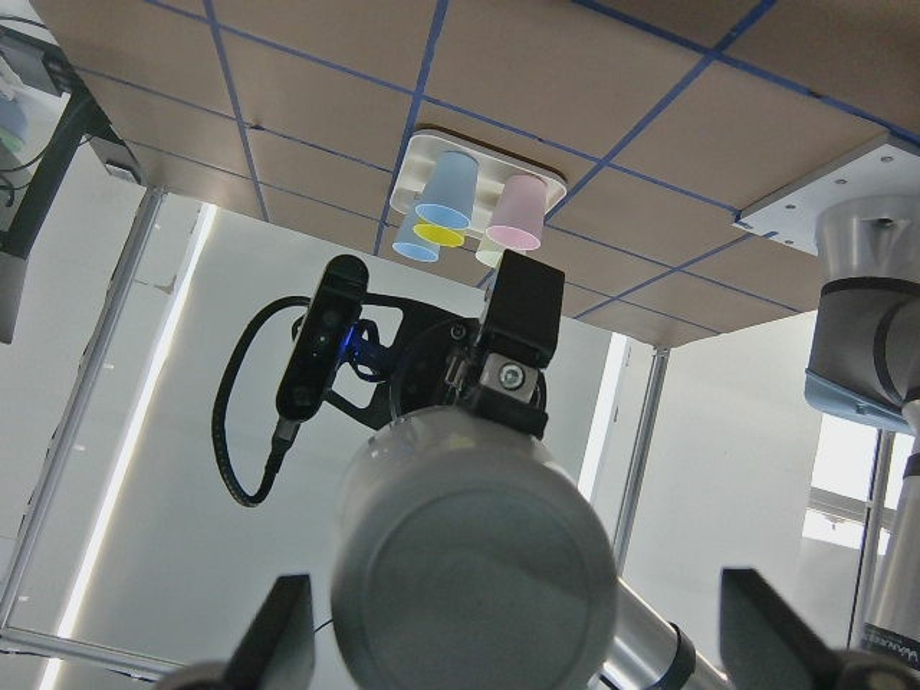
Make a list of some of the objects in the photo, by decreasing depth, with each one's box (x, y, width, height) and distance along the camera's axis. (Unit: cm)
blue plastic cup: [392, 210, 48, 53]; 106.4 cm
yellow plastic cup: [414, 223, 50, 24]; 98.2 cm
white plastic tray: [390, 129, 176, 105]; 90.1 cm
blue plastic cup: [415, 151, 64, 79]; 86.4 cm

